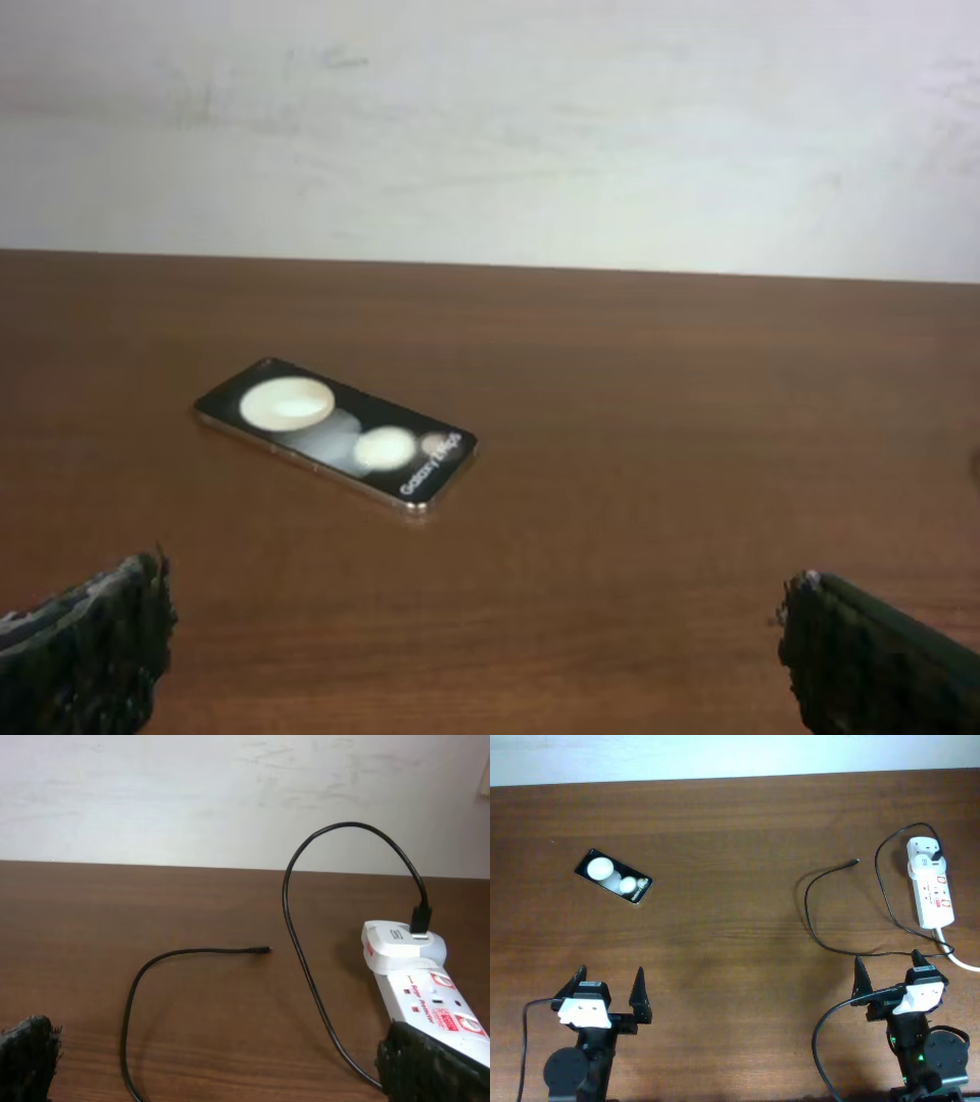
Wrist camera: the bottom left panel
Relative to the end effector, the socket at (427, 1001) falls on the right.
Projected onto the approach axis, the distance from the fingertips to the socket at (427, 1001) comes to 0.180 metres.
